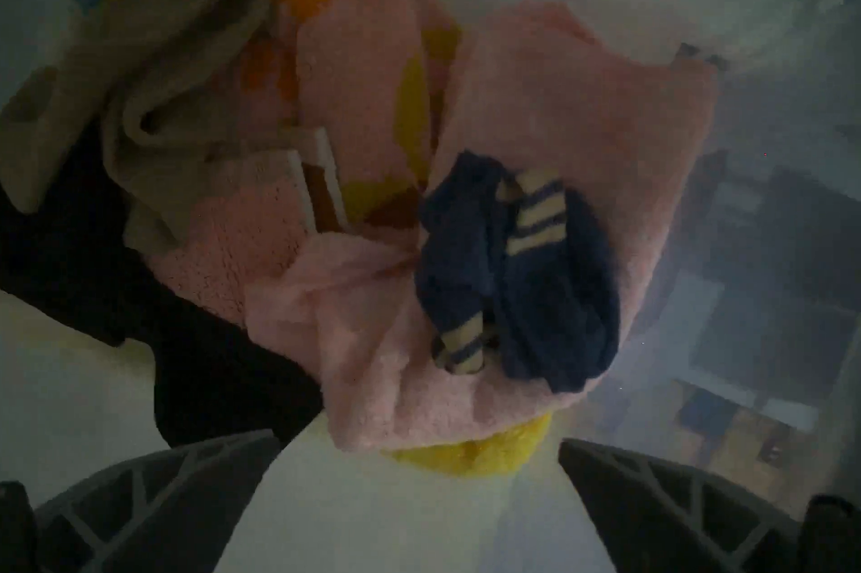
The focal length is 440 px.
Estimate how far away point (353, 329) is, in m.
0.20
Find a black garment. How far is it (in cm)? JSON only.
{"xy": [95, 271], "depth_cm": 18.8}
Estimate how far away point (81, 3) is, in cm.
19.9
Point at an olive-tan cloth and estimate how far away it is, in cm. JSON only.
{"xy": [142, 57], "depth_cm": 15.9}
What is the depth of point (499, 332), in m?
0.17
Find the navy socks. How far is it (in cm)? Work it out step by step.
Position in the image: (518, 271)
Opposite edges: (502, 369), (539, 170)
Span in the image = √((539 − 502)² + (369 − 170)²) = 202 px
True span ≈ 7.9 cm
Distance = focal length × true span / span in the image = 440 × 7.9 / 202 = 17.2 cm
